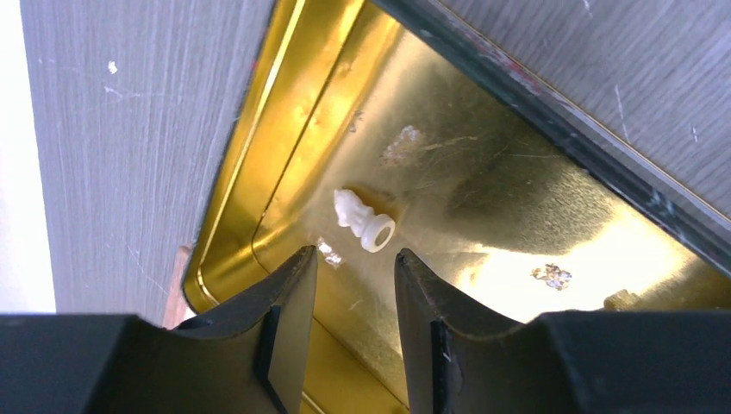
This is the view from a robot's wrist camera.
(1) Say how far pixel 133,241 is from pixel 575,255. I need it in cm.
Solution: distance from pixel 133,241 to pixel 575,255 is roughly 32.3 centimeters
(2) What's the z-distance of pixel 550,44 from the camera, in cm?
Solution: In this image, the depth of pixel 550,44 is roughly 11.8 centimeters.
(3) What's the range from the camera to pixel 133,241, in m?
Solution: The depth of pixel 133,241 is 0.312 meters.
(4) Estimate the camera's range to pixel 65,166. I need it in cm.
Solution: From the viewpoint of this photo, pixel 65,166 is 32.6 centimeters away.
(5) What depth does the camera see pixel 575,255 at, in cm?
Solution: Along the camera's viewing axis, pixel 575,255 is 13.5 centimeters out.
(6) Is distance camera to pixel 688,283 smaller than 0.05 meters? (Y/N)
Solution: N.
